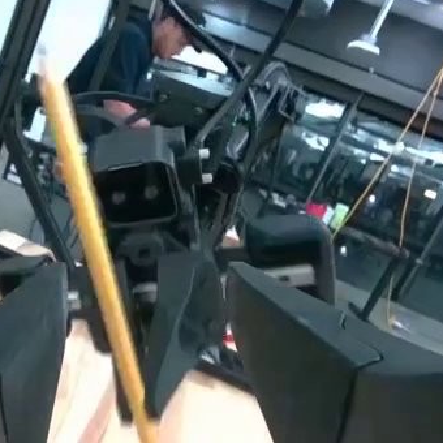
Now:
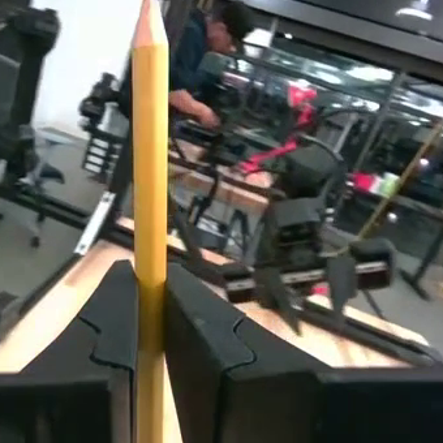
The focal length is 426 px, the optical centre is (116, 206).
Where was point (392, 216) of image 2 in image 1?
[343, 250]
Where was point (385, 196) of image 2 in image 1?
[335, 227]
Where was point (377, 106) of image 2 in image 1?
[328, 140]
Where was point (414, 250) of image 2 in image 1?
[363, 283]
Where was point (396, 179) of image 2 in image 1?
[346, 210]
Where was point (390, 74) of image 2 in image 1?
[341, 110]
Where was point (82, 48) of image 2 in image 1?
hidden
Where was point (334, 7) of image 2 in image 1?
[288, 38]
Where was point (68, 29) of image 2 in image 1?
hidden
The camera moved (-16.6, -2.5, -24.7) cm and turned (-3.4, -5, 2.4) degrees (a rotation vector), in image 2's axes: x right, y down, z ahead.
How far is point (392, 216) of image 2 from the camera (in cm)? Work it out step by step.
Match in image 1: (343, 250)
Lens distortion: small
Without the rotation = (343, 250) rotated by (3.4, 5, -2.4) degrees = (393, 215)
Shift in x = 393 − 392 = 1 px, too small to triangulate
Depth by eye ≈ 432.4 cm
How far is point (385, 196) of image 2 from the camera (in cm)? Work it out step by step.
Match in image 1: (335, 227)
Lens distortion: small
Without the rotation = (335, 227) rotated by (3.4, 5, -2.4) degrees = (384, 192)
Shift in y = 192 − 196 = -4 px, too small to triangulate
Depth by eye ≈ 391.0 cm
